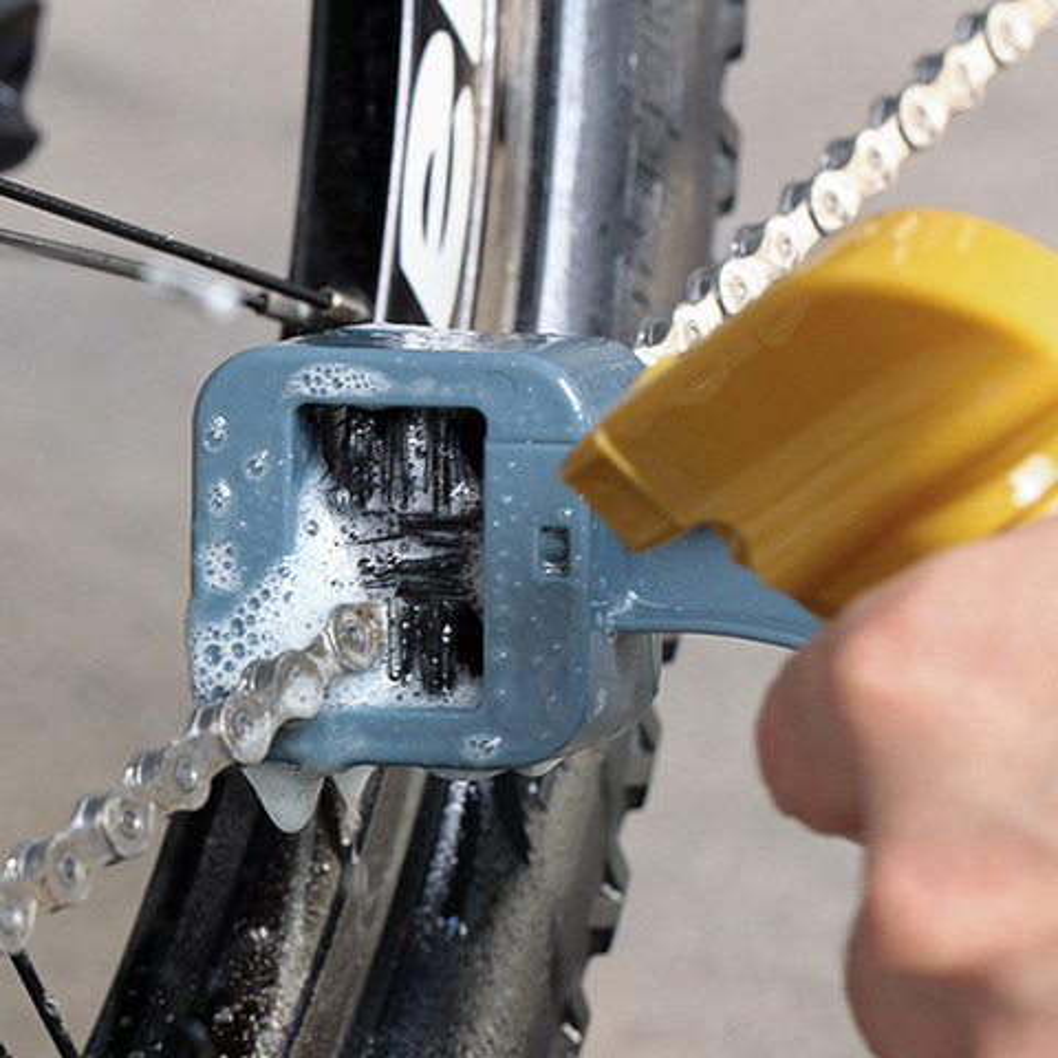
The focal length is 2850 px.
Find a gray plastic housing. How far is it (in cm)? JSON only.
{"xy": [527, 560], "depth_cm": 47.4}
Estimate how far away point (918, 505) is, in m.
0.369
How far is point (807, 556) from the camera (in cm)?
37.9
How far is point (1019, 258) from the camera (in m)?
0.365
